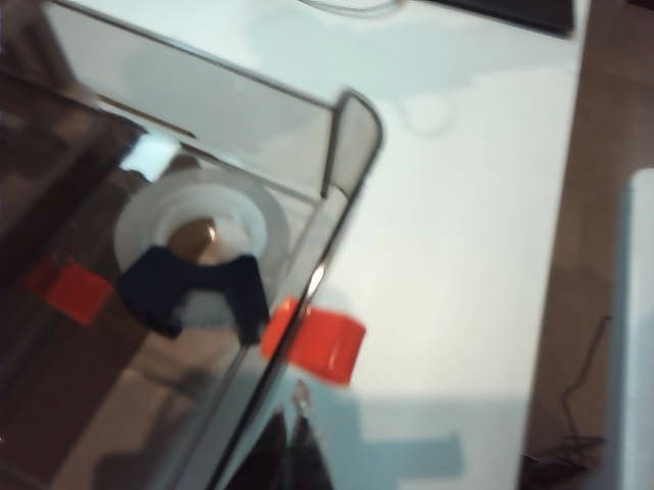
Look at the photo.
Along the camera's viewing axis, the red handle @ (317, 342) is 11.9 centimeters out.
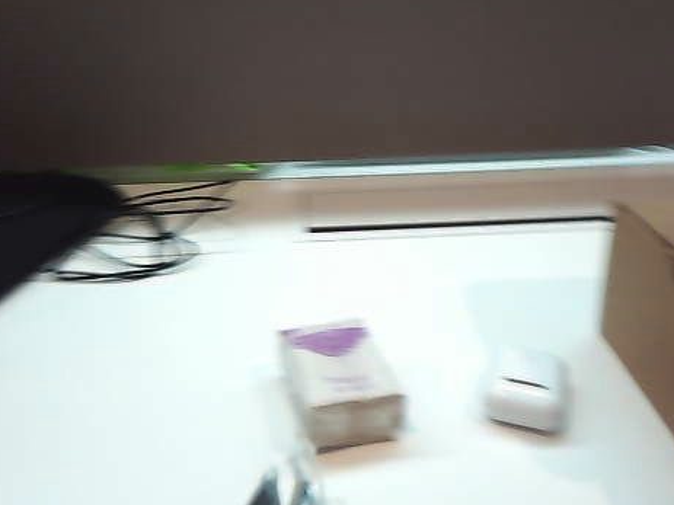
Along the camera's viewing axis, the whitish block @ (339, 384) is 33.8 centimeters out.
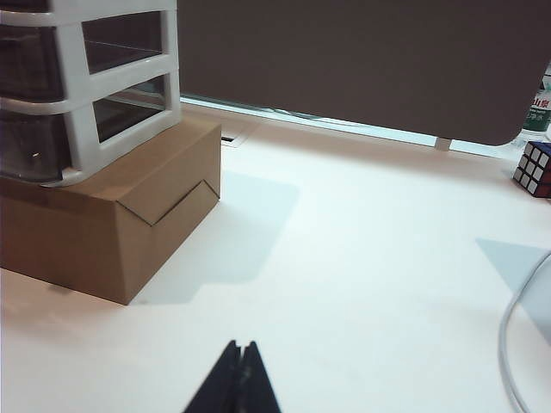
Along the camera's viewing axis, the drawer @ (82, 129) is 25.4 centimeters out.
